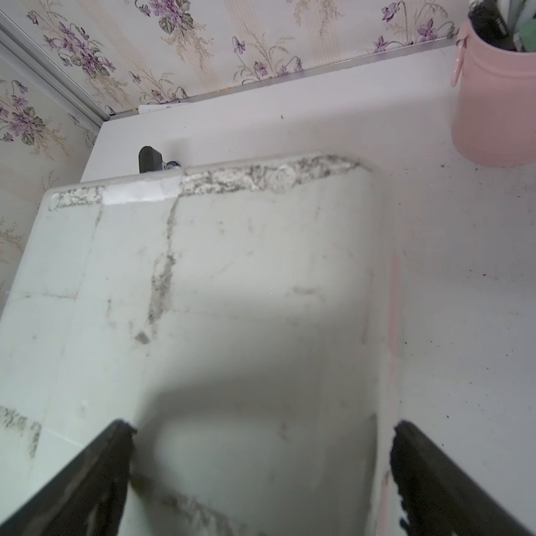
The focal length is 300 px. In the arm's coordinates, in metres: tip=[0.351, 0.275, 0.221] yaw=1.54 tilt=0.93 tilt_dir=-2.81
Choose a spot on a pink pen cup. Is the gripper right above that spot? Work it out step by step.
Pink pen cup: pixel (521, 92)
Where the gripper would land: (258, 437)
Gap right in the image ~ 0.152 m
Gap up in the image ~ 0.209 m
Image right, in the arm's axes = (cos(yaw), sin(yaw)) = (cos(1.54), sin(1.54)) = (0.031, 1.000)
Image up, in the arm's axes = (-sin(yaw), cos(yaw)) = (-1.000, 0.031)
Move = gap right * image right + gap up * image up = 0.152 * (0.031, 1.000) + 0.209 * (-1.000, 0.031) = (-0.204, 0.158) m
Goal = tip + move = (0.351, 0.275) + (-0.204, 0.158) = (0.147, 0.433) m
Distance to move = sqrt((-0.204)**2 + 0.158**2) = 0.258 m
Lined up (within 0.02 m)? 0.258 >= 0.02, so no
